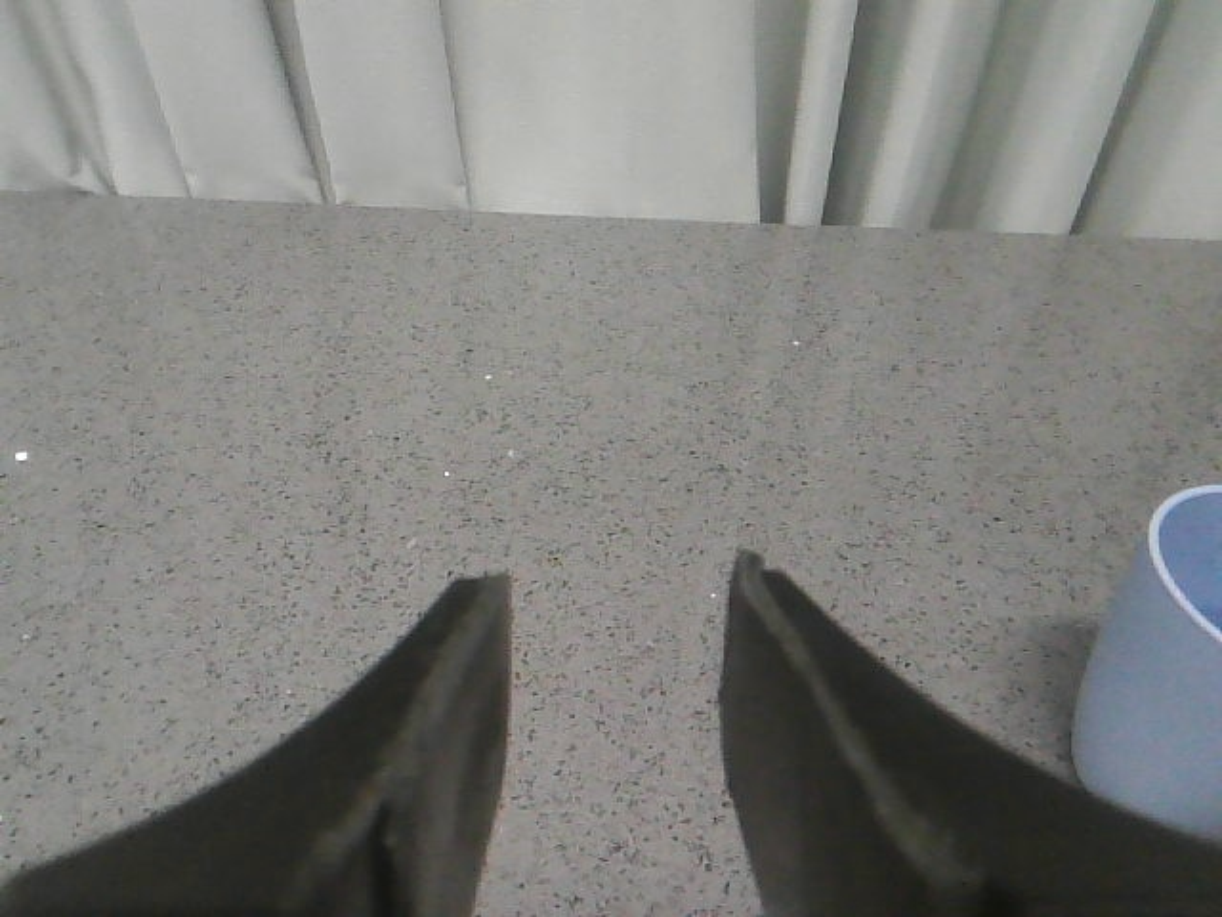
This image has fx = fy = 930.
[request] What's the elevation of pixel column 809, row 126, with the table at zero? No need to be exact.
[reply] It's 6 cm up.
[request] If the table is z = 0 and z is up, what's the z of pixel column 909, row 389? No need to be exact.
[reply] It's 0 cm up.
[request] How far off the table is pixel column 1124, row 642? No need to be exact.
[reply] It's 7 cm up.
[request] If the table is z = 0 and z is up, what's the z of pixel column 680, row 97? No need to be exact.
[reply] Its height is 8 cm.
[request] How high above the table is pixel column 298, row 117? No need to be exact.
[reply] It's 6 cm up.
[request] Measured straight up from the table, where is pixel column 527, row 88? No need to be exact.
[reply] It's 8 cm up.
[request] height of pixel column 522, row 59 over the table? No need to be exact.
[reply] It's 10 cm up.
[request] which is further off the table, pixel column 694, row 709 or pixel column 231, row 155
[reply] Pixel column 231, row 155 is higher.
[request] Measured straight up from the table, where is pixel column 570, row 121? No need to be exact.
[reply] It's 6 cm up.
